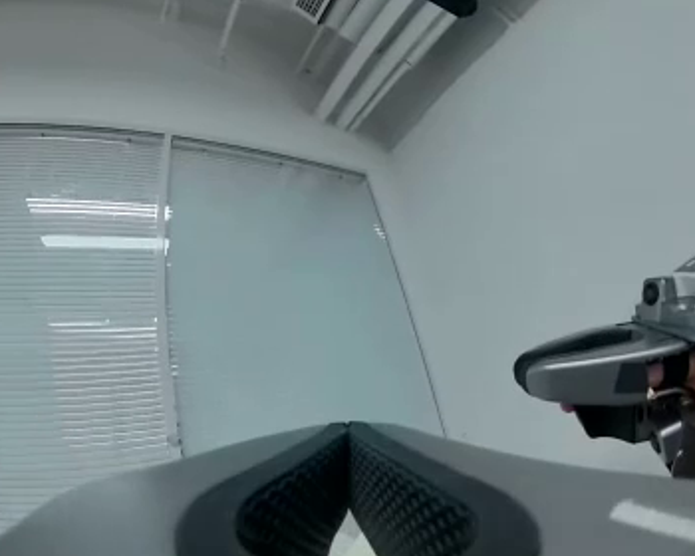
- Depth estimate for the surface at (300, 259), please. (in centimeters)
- roughly 123.9 cm
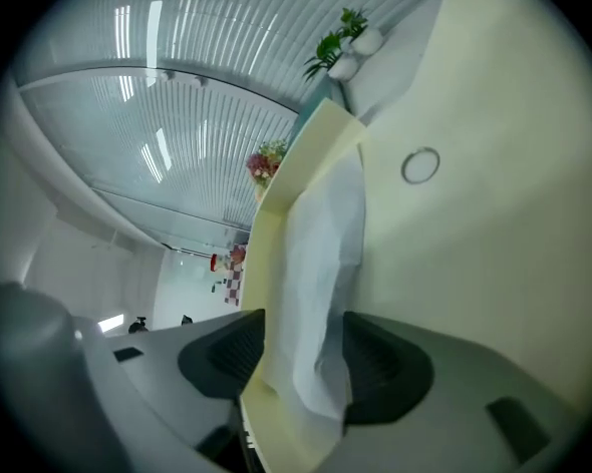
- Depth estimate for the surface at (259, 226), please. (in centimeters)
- roughly 21.8 cm
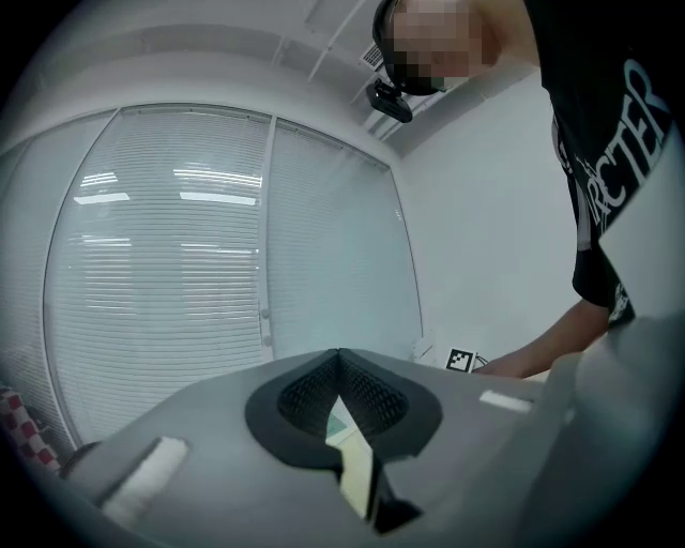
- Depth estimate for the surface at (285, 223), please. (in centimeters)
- roughly 72.2 cm
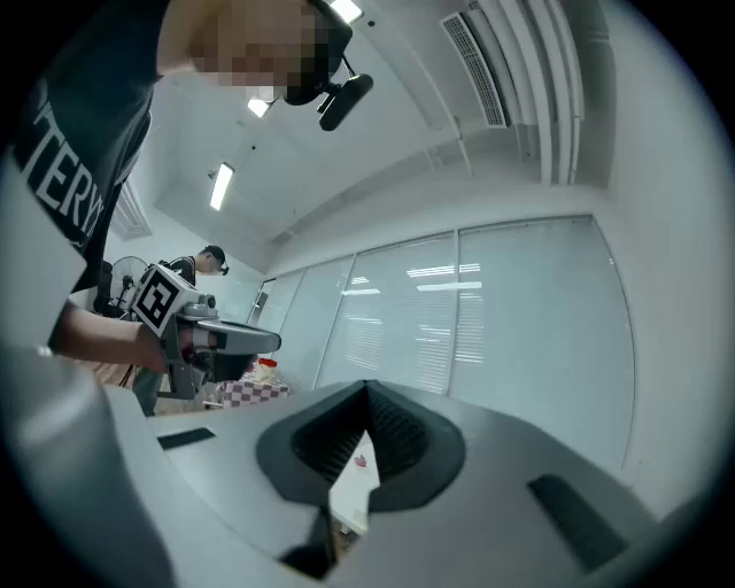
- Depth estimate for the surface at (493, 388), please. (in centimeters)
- roughly 71.1 cm
